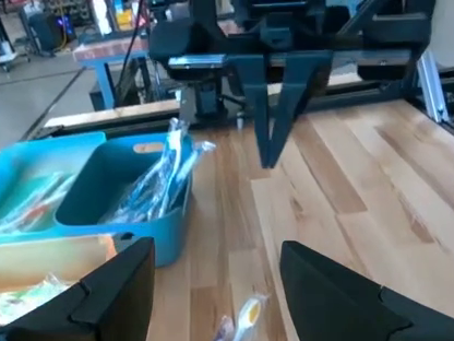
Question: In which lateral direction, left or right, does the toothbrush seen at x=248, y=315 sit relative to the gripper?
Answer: From what I can see, right.

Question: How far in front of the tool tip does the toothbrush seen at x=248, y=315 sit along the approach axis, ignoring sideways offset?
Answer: Approx. 18.3 cm.

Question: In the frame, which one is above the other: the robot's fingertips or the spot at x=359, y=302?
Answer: In the frame, the robot's fingertips are above the spot at x=359, y=302.

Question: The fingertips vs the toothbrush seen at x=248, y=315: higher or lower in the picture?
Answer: In the picture, the fingertips appear higher than the toothbrush seen at x=248, y=315.

